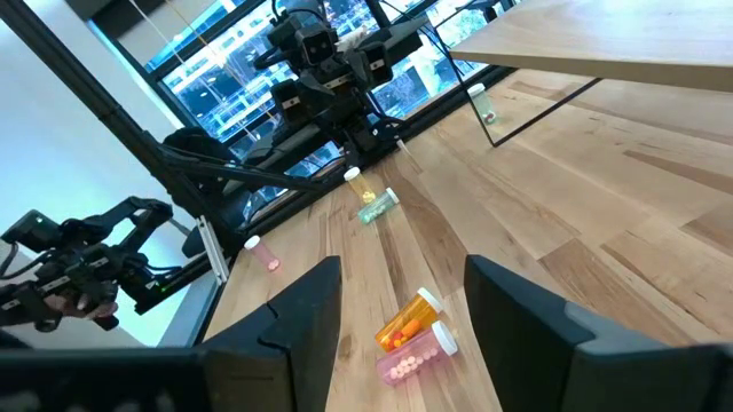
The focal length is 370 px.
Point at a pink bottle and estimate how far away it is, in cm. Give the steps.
Location: (431, 347)
Edge pixels: (379, 375), (450, 334)
Apparent size = √((450 − 379)² + (375 − 334)²) = 82 px
Physical size ≈ 6.9 cm
Distance from the camera = focal length × physical size / apparent size = 370 × 6.9 / 82 = 31.1 cm
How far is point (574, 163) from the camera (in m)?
0.387
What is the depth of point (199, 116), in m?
3.549
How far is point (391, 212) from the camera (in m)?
0.542
